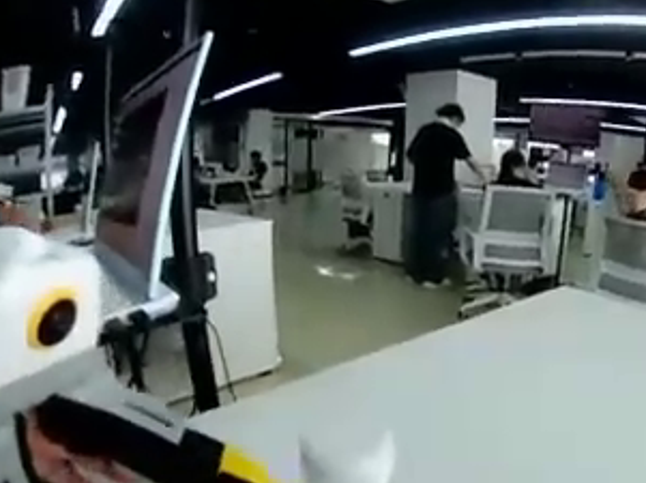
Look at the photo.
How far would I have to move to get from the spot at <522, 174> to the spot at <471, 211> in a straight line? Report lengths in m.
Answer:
0.59
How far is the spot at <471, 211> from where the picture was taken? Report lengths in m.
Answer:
3.23
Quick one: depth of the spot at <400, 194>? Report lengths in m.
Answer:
4.13
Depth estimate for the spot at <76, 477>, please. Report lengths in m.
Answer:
0.19
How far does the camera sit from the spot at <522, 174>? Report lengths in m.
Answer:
2.72
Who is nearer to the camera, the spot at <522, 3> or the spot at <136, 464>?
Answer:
spot at <136, 464>
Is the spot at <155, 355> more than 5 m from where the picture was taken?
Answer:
No.
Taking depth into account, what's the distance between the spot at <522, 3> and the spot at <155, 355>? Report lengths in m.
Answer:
4.25
